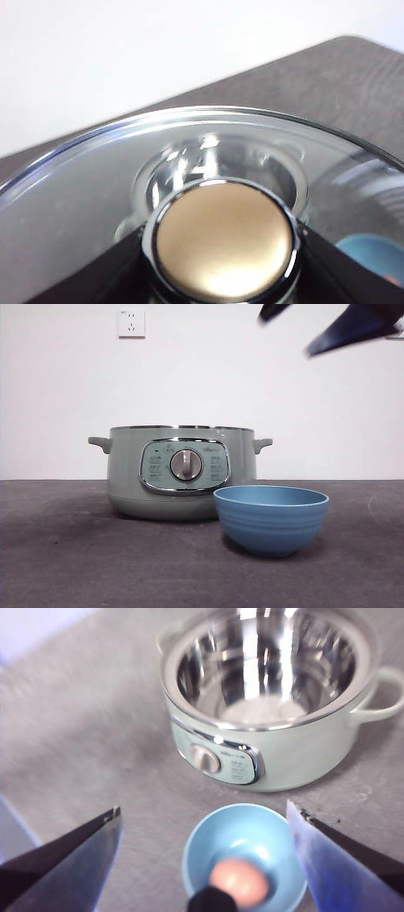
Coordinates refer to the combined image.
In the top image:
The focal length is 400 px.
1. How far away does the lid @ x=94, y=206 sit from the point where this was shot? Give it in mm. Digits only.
169
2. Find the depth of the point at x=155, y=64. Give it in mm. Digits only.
921
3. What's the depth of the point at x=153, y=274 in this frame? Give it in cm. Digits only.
9.3
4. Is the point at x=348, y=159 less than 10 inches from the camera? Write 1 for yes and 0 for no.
1
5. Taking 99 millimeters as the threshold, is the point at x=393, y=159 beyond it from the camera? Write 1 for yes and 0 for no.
1
